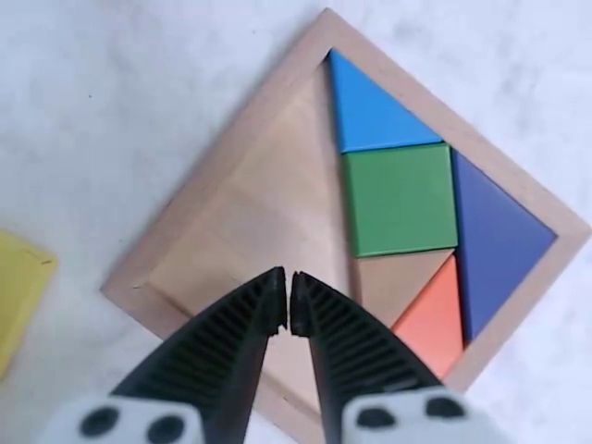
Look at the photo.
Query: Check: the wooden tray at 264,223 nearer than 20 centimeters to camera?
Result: yep
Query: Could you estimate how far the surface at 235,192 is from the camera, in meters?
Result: Looks like 0.144 meters.
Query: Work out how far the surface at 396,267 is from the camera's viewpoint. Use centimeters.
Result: Looks like 14.1 centimeters.
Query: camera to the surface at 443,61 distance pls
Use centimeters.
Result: Looks like 14.8 centimeters.
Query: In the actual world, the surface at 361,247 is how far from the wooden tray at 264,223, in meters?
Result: Estimated: 0.034 meters.
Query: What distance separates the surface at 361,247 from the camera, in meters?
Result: That's 0.139 meters.
